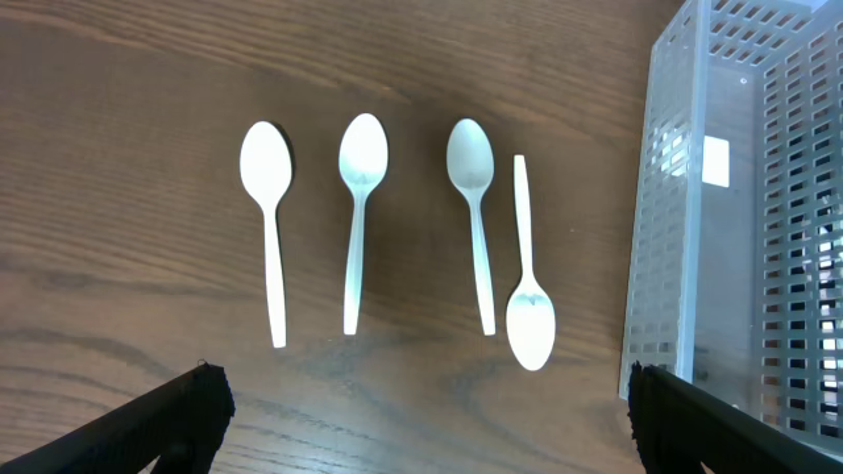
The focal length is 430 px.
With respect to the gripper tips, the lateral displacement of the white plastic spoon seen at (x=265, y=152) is 0.121m to the left.
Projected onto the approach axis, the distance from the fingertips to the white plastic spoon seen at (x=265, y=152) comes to 0.250m.
